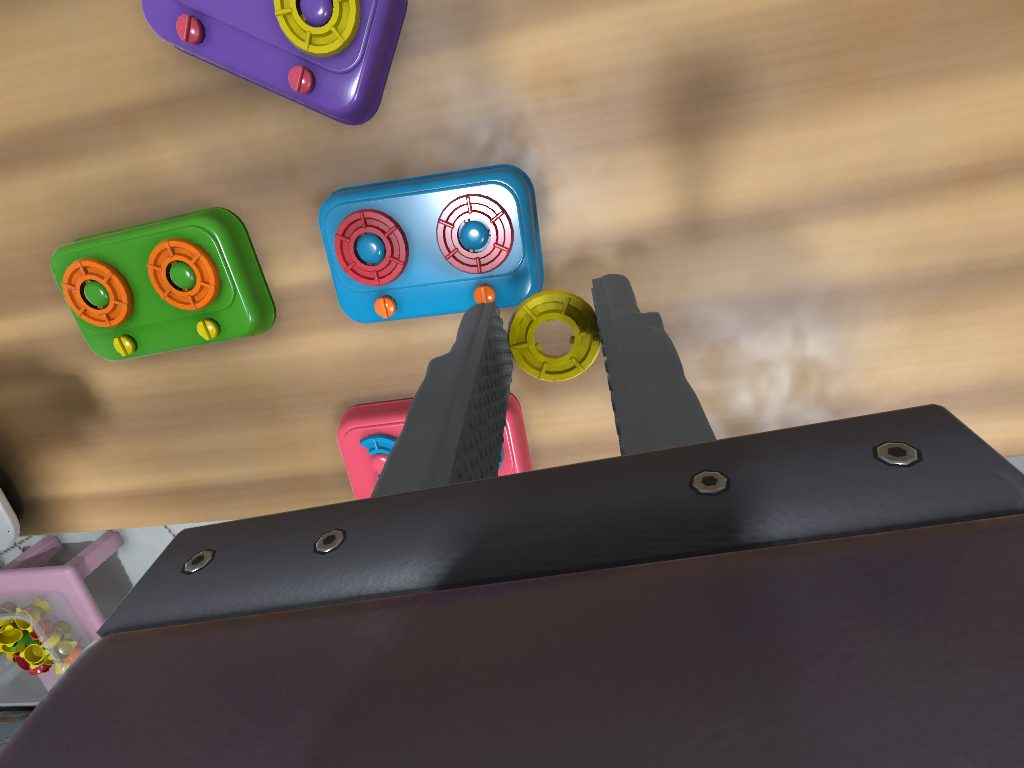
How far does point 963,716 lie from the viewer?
39 mm

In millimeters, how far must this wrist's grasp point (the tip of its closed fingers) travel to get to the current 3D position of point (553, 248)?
69

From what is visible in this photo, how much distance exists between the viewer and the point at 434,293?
0.238 metres

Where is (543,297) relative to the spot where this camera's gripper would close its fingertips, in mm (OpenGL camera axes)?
(-3, 8, 5)

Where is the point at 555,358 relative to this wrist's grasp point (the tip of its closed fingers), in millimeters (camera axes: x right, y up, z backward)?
(2, -12, -2)

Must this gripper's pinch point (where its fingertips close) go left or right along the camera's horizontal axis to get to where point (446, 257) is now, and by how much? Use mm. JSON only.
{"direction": "left", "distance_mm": 40}

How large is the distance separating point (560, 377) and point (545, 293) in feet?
0.096

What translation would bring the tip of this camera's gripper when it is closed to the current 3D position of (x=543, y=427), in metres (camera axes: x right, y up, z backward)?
(0.003, -0.042, -0.090)

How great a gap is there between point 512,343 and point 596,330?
28mm

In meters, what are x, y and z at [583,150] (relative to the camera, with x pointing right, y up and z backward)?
(0.029, 0.095, -0.225)

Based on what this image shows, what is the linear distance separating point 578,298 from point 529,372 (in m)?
0.030

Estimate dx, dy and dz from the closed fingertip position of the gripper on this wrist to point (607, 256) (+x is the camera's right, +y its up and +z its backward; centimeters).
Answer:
(2.9, 3.5, -5.6)

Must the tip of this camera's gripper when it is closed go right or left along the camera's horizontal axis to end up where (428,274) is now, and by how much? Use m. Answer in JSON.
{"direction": "left", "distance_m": 0.048}

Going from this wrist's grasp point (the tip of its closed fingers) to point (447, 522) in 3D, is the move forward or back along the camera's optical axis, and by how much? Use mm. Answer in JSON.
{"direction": "back", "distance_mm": 111}

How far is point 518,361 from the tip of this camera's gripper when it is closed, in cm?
1.7

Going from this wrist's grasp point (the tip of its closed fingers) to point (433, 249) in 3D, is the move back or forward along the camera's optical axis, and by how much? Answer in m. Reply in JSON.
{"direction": "forward", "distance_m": 0.045}

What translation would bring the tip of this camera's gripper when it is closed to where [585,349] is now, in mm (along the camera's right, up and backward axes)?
(12, -9, -1)

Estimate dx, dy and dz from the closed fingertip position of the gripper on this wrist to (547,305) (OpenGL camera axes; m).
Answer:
(-0.001, 0.005, 0.003)

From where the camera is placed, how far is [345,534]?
7.6 cm

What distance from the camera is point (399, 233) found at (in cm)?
22.4
